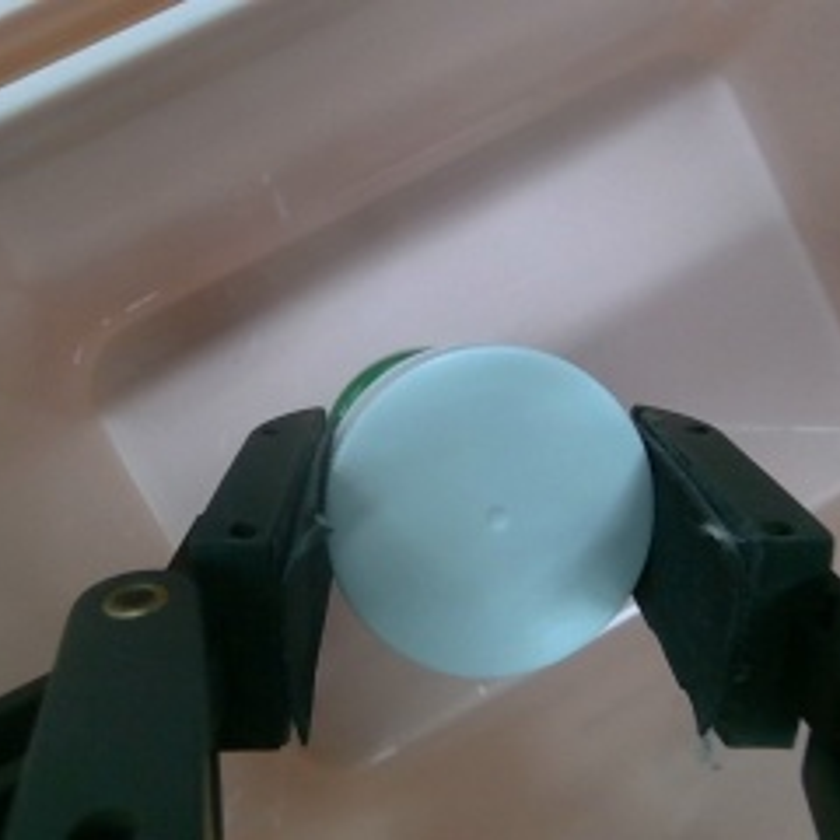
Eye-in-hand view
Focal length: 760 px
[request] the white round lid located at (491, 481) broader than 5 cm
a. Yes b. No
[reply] b. No
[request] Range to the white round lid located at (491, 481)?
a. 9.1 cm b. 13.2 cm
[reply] a. 9.1 cm
